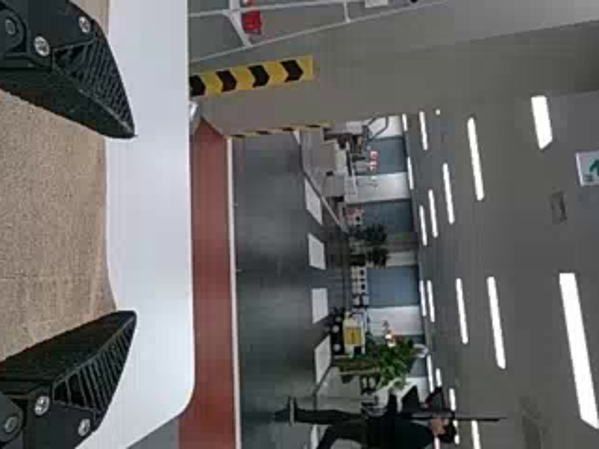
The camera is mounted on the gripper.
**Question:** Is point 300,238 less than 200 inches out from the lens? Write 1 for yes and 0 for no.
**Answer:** 0

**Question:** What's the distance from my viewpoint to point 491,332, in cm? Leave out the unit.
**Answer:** 654.7

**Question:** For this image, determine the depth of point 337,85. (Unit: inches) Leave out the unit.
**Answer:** 92.8

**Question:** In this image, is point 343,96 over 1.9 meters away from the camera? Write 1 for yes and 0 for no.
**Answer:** 1

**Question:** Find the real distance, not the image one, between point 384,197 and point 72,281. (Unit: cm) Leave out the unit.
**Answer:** 981.0

